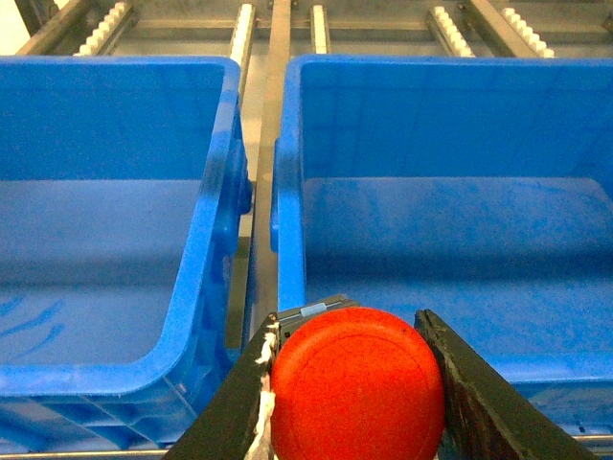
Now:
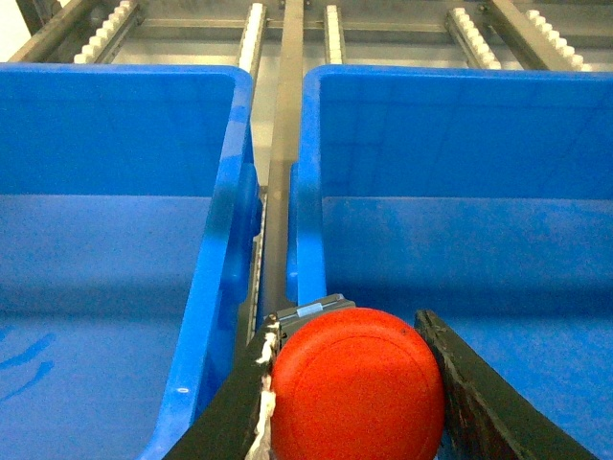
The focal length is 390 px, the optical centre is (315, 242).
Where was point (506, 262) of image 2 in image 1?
[475, 233]
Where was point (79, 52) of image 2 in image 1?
[77, 51]
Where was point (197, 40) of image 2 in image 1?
[190, 40]
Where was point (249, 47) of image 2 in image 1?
[239, 45]
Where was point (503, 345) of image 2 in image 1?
[470, 304]
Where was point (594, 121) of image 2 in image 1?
[548, 102]
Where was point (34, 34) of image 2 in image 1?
[33, 35]
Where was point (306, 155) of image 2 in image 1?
[287, 131]
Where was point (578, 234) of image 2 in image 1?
[542, 208]
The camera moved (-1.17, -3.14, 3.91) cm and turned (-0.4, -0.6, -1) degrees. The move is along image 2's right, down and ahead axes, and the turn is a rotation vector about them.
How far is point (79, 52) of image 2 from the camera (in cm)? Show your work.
Same point in image 1: (77, 51)
Lens distortion: small
Corrected for the turn = (77, 51) rotated by (0.4, 0.6, 1) degrees = (85, 45)
Disparity in y = 45 − 52 = -7 px, too small to triangulate
Estimated depth ≈ 77.1 cm
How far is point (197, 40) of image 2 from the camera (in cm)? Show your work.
Same point in image 1: (190, 40)
Lens distortion: small
Corrected for the turn = (190, 40) rotated by (0.4, 0.6, 1) degrees = (198, 35)
Disparity in y = 35 − 40 = -5 px, too small to triangulate
Estimated depth ≈ 86.5 cm
